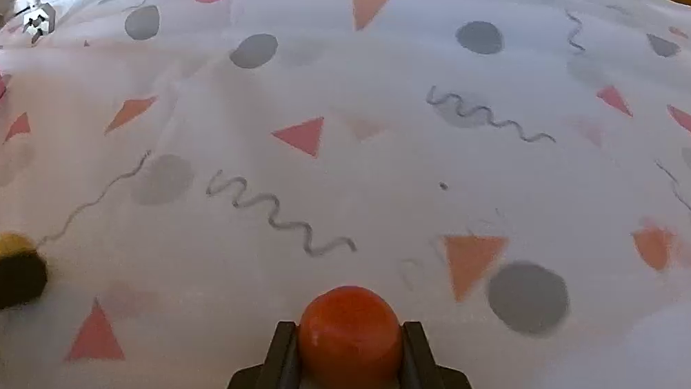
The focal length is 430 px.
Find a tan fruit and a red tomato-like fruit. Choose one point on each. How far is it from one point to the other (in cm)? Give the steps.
Tan fruit: at (3, 245), depth ≈ 12.4 cm
Red tomato-like fruit: at (351, 340), depth ≈ 10.4 cm
Gap in the image plane ≈ 13.6 cm
Depth gap = 12.4 - 10.4 = 2.0 cm
Straight-line distance = √(gap in the image plane² + depth gap²) = √(13.6² + 2.0²) = 13.7 cm
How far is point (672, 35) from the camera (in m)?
0.272
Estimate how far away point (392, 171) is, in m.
0.174
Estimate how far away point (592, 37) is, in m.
0.221
